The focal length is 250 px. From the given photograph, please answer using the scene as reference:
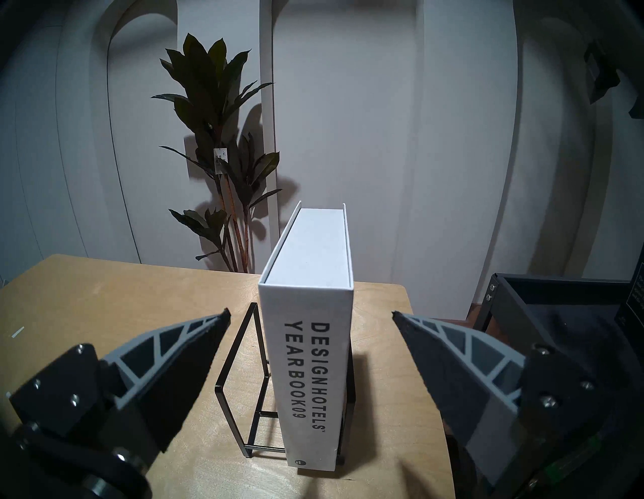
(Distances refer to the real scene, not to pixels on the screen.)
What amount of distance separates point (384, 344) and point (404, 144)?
126.8 centimetres

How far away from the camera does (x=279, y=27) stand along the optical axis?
118.7cm

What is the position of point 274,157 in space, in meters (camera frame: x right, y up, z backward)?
(-0.207, 0.456, -1.221)

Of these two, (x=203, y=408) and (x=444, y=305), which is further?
(x=444, y=305)

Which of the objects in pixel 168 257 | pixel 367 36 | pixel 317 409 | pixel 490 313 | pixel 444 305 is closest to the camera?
pixel 317 409

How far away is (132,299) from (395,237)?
1.433 m

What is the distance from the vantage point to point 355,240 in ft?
5.358

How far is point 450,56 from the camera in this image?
97.8 centimetres

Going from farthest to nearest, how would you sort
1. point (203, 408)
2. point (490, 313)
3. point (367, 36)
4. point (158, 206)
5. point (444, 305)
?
point (158, 206)
point (444, 305)
point (367, 36)
point (490, 313)
point (203, 408)

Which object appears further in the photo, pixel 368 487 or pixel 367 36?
pixel 367 36

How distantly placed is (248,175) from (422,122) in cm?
92.7

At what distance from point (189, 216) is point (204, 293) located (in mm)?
900

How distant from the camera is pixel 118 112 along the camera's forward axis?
1.494 meters

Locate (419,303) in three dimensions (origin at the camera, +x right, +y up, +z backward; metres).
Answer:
(0.671, -0.354, -1.520)

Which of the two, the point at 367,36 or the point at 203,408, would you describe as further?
the point at 367,36

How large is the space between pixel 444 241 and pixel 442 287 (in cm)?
30.8

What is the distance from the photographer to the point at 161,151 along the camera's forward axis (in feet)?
5.156

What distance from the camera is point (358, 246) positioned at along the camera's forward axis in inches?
64.74

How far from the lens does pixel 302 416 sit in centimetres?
16.3

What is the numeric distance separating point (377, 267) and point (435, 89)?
3.626 feet

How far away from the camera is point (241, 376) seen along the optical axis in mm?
351

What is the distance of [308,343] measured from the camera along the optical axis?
132 millimetres

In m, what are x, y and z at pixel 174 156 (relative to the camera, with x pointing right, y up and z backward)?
(-0.961, 0.623, -1.574)
